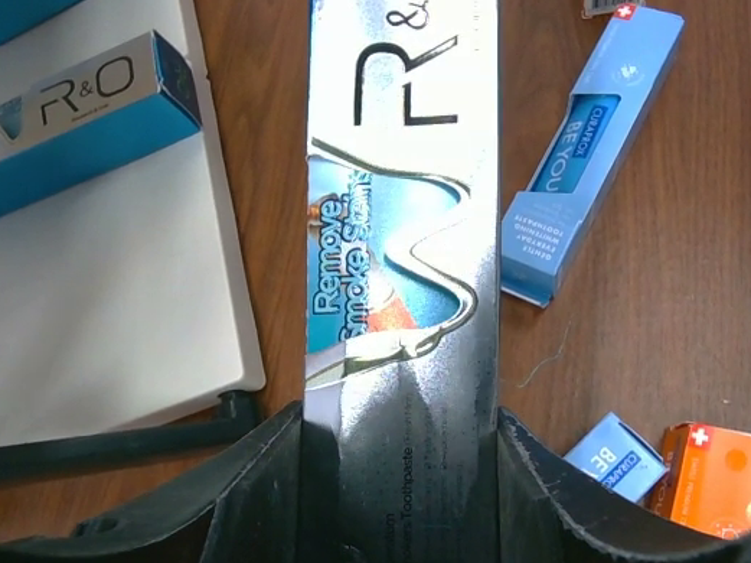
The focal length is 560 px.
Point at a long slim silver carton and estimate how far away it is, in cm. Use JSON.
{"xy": [398, 442], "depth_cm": 12.3}
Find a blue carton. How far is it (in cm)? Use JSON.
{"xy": [548, 218], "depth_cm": 27.2}
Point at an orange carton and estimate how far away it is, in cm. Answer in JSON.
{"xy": [715, 492], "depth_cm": 22.2}
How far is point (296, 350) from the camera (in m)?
0.315
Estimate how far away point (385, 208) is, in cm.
13.2
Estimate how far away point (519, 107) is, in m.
0.332
